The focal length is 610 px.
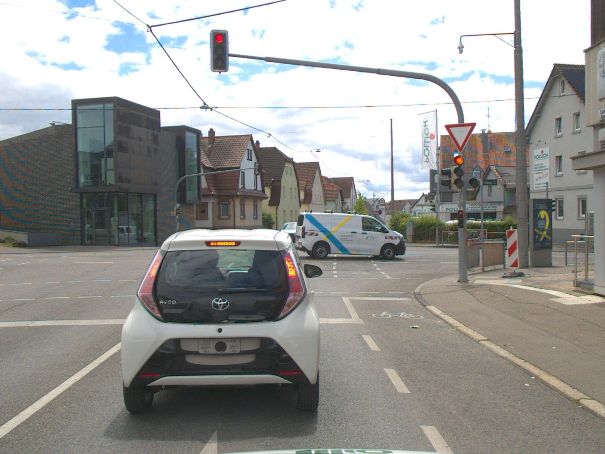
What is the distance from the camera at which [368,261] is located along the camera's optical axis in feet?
85.1

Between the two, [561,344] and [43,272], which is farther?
[43,272]

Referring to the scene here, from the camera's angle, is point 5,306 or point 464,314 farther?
point 5,306

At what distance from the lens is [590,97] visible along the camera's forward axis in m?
11.6

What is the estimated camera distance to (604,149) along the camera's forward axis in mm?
10581

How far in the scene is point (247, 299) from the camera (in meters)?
4.79

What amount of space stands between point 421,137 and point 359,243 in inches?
1185

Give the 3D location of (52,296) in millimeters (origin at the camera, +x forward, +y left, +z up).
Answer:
(13768, 5599, -1487)

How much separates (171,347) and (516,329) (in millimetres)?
5789

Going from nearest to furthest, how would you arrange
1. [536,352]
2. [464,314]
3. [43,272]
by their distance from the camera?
[536,352] < [464,314] < [43,272]

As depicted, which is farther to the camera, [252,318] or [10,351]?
[10,351]

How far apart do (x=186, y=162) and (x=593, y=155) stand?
43.5 m

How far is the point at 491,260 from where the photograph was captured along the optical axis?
71.2ft

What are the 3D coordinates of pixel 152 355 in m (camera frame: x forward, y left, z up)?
(4.71, 1.15, -0.94)

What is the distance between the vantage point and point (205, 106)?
1179 inches

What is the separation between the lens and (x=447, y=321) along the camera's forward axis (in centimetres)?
1015

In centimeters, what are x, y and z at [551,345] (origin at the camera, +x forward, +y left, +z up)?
(769, -315, -144)

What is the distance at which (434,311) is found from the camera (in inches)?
436

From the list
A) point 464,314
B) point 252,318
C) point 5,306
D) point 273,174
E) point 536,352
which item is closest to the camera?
point 252,318

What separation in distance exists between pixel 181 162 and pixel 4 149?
1414 cm

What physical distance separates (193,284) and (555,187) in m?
46.5

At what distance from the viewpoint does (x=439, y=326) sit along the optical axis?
953 cm

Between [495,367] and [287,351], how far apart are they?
3.10 meters
